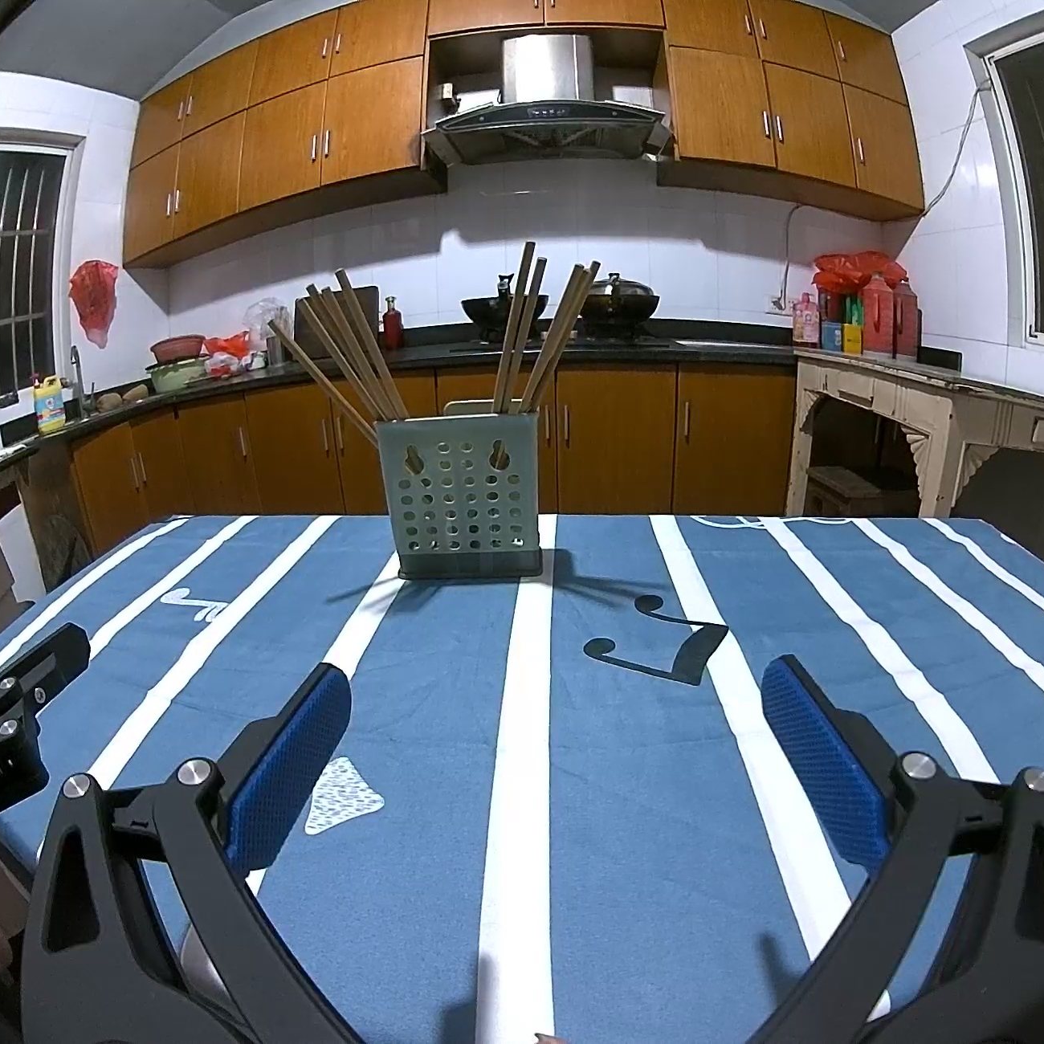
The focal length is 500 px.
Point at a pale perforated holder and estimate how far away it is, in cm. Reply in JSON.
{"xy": [458, 473], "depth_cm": 39.6}
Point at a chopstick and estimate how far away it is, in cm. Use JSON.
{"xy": [502, 400], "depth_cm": 37.3}
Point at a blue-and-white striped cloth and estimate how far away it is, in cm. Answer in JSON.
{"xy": [538, 835], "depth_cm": 19.7}
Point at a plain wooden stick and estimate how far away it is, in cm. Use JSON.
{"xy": [364, 332], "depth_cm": 32.8}
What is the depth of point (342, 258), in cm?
185.8
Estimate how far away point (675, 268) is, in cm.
186.0
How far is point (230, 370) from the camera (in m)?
1.875
